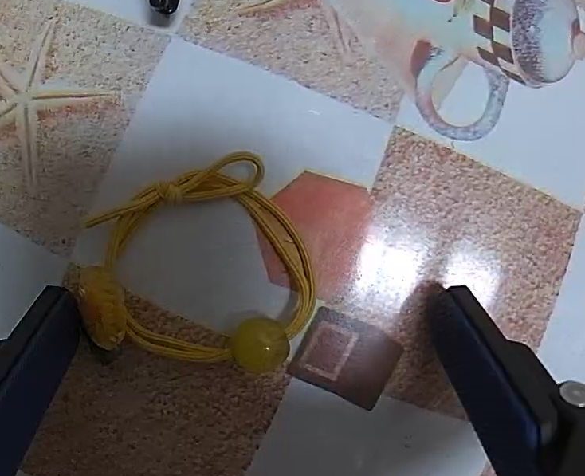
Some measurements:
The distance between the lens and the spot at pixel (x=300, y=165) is 123 millimeters.
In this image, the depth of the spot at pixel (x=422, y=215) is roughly 124 millimeters.
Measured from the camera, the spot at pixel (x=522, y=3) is 128 millimeters away.
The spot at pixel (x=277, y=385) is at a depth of 121 millimeters.
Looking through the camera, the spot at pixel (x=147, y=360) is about 119 millimeters away.
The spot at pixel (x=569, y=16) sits 129 millimeters from the camera.
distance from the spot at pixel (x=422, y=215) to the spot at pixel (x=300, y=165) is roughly 34 millimeters
